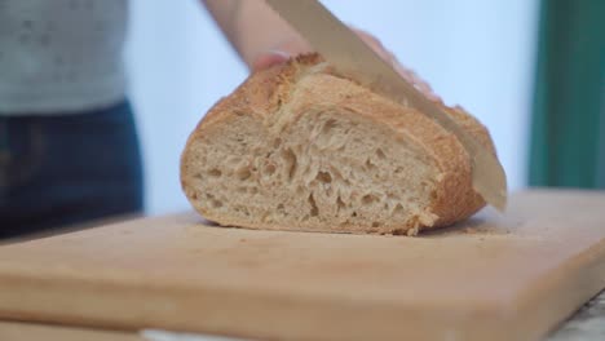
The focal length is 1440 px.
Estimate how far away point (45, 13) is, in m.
0.979
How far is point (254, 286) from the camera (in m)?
0.680
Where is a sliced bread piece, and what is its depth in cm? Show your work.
Position in the image: (326, 158)
Opposite edges: (186, 145), (494, 153)
Apparent span = sqrt((494 - 186)^2 + (153 - 145)^2) = 308 px
Physical span: about 18.0 cm
Distance = focal length * physical span / apparent span = 1440 * 18.0 / 308 = 84.2 cm
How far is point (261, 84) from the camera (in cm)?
88.2
